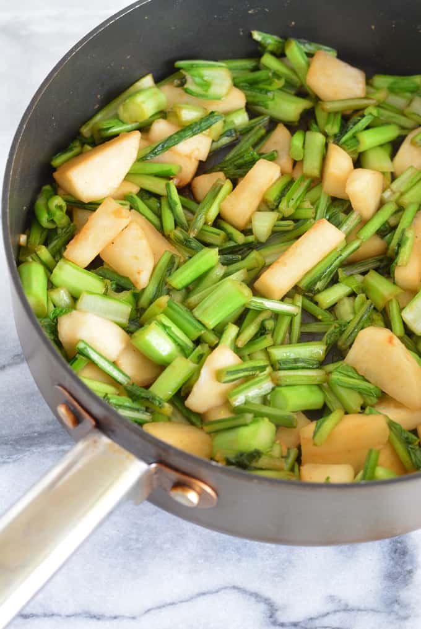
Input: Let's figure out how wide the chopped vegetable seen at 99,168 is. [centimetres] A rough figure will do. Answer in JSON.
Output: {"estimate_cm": 2}
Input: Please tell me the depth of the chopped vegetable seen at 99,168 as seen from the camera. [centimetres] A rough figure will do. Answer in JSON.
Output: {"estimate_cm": 57}
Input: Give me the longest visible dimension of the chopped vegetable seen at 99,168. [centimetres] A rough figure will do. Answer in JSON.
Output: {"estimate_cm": 4}
